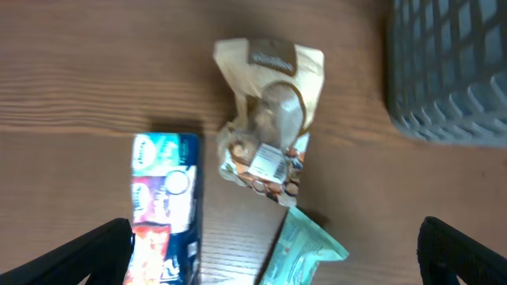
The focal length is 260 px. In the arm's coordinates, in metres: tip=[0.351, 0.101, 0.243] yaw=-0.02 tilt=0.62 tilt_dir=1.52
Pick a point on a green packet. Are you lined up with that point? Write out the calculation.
Green packet: pixel (306, 246)
Spot straight below the gripper: (248, 198)
Gap right in the picture ≈ 0.068 m
Gap up in the picture ≈ -0.052 m
Picture right, in the arm's axes = (cos(yaw), sin(yaw)) = (cos(-0.02), sin(-0.02)) = (1.000, -0.020)
Picture up, in the arm's axes = (-sin(yaw), cos(yaw)) = (0.020, 1.000)
Move = gap right × picture right + gap up × picture up = 0.068 × (1.000, -0.020) + (-0.052) × (0.020, 1.000) = (0.067, -0.053) m
Target = tip + move = (0.351, 0.101) + (0.067, -0.053) = (0.418, 0.048) m
Distance to move = √(0.067² + (-0.053)²) = 0.085 m
Lined up (within 0.02 m)? 0.085 ≥ 0.02, so no
